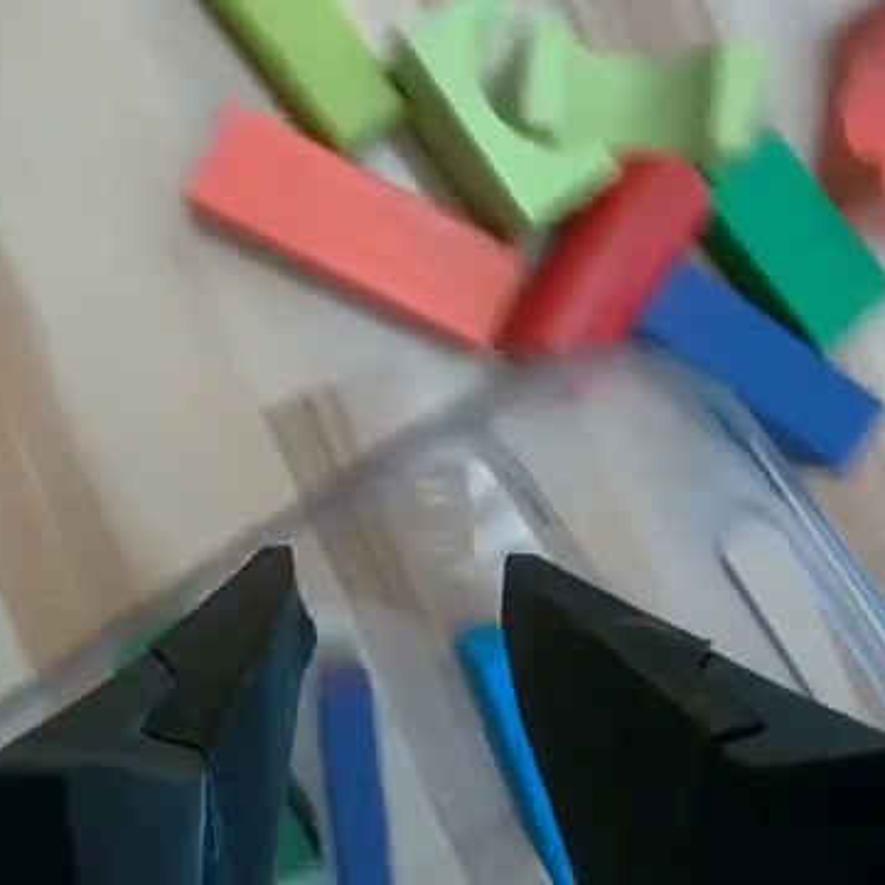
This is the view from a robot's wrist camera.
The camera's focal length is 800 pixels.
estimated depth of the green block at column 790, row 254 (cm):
21.9
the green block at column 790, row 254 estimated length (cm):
5.8
